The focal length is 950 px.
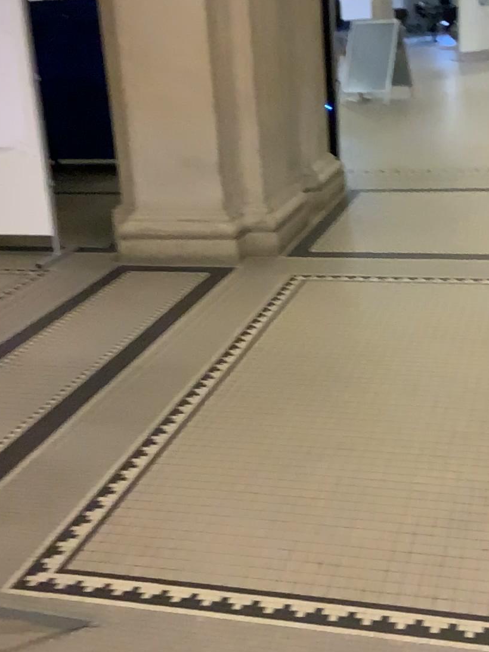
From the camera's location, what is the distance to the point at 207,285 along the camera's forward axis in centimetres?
476

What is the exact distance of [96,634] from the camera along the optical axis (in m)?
2.32

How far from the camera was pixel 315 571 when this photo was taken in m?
2.46

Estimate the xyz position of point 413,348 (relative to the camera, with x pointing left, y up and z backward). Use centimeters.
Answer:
(-67, -9, -379)

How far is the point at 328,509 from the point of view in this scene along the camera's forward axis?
2735 mm

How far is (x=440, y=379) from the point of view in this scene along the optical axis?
350 centimetres

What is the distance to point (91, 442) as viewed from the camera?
3.24 metres

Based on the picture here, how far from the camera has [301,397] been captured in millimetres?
3436

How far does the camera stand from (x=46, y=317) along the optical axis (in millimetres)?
4466

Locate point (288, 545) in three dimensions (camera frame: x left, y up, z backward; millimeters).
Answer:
(-118, -578, -2586)

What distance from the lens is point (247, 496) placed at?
2842 millimetres
